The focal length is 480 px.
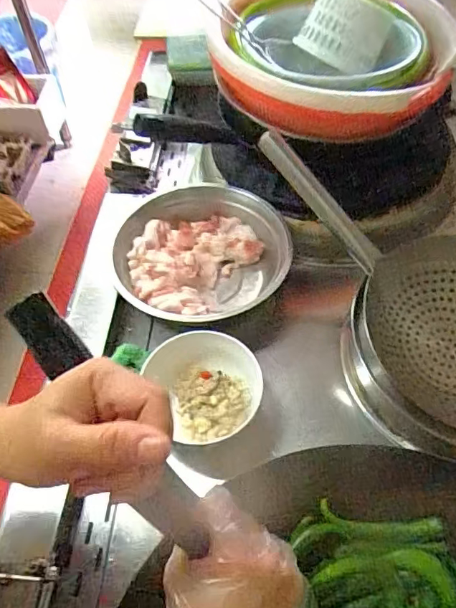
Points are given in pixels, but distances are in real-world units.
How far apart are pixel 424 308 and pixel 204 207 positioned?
383 millimetres

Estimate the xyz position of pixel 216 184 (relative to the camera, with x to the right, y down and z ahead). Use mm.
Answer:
(-19, -205, 817)

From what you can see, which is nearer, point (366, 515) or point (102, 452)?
point (102, 452)

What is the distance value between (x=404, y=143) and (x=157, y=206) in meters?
0.400

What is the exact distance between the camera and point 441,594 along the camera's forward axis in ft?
1.339

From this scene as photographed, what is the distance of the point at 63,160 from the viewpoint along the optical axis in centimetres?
221.6

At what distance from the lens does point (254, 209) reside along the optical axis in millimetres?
786

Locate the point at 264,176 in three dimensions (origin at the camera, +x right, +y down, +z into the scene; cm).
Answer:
(6.3, -21.7, 80.7)

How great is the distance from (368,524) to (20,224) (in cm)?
155.3

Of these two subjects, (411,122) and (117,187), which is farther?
(117,187)

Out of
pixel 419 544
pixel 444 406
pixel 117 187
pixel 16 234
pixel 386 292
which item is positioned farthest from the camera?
pixel 16 234

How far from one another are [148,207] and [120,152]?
0.445 ft

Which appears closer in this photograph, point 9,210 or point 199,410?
point 199,410

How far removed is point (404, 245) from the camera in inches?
27.80

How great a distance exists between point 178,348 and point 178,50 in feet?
2.331

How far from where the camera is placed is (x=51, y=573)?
0.480 meters

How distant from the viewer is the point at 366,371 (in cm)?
70.9

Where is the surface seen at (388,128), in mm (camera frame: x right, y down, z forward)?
(230, -251, 680)

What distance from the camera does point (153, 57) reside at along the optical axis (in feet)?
3.593

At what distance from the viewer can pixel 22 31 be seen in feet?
6.657

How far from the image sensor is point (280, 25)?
829 millimetres

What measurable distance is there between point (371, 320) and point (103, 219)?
56.2 centimetres

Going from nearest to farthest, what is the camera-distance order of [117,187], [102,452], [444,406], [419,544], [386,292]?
[102,452], [419,544], [444,406], [386,292], [117,187]
